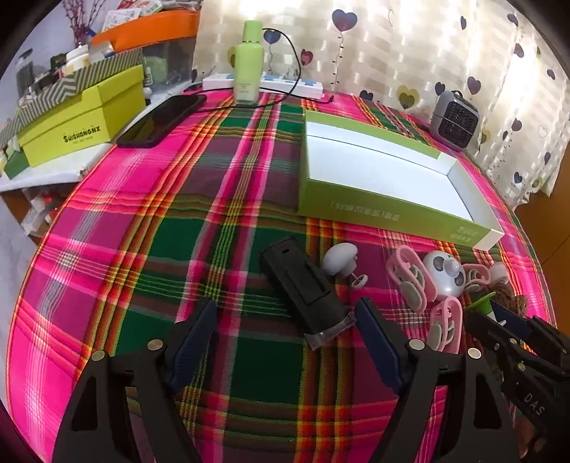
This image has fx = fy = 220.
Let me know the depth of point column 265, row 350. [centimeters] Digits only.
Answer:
10.9
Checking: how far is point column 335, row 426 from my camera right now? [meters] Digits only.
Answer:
0.085
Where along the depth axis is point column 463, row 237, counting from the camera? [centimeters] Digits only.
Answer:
16.8
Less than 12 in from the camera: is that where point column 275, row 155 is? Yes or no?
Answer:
Yes.
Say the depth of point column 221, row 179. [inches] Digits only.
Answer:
7.3
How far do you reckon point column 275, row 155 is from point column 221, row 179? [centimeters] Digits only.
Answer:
6.5
